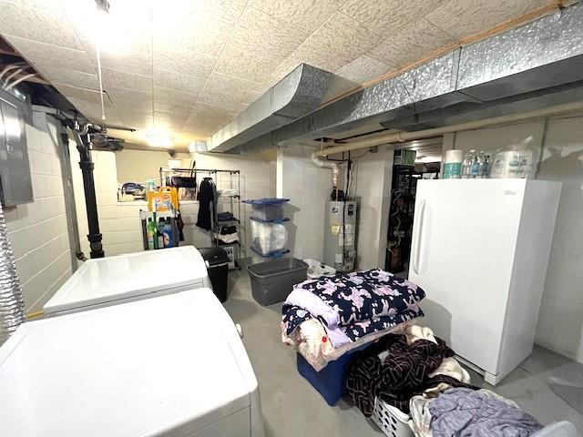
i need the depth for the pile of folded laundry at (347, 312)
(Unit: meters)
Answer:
1.52 metres.
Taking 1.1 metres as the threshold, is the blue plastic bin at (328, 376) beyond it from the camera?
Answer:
Yes.
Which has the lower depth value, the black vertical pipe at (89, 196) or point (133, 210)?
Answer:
The black vertical pipe at (89, 196).
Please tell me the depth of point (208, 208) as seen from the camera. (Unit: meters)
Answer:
3.31 metres.
